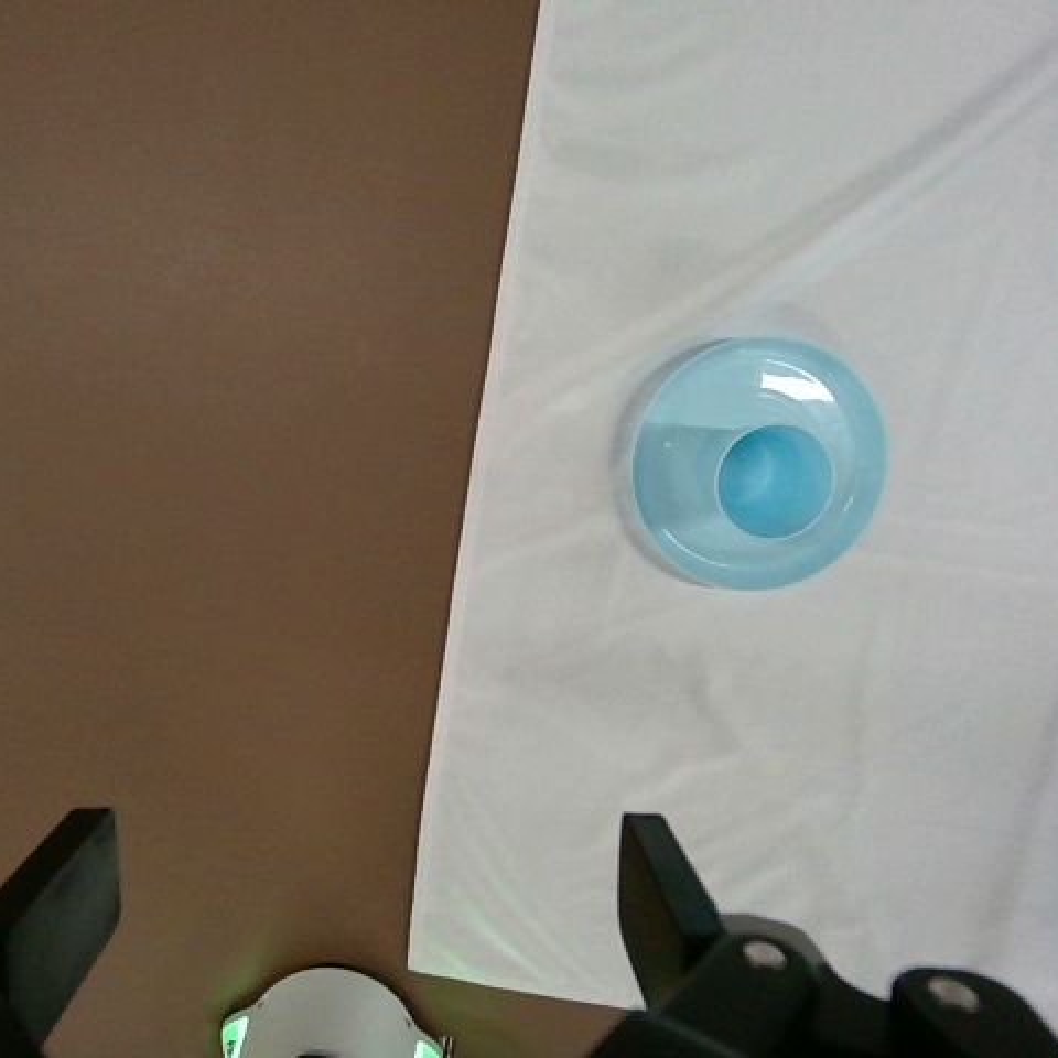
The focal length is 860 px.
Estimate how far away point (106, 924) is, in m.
0.146
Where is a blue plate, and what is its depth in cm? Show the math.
Pixel: (759, 441)
Edge pixels: (633, 463), (884, 463)
Apparent size = 884 - 633 = 251 px
True size ≈ 18.2 cm
Depth = focal length × true size / apparent size = 860 × 18.2 / 251 = 62.4 cm
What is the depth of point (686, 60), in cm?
57.9
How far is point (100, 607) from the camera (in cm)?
66.5
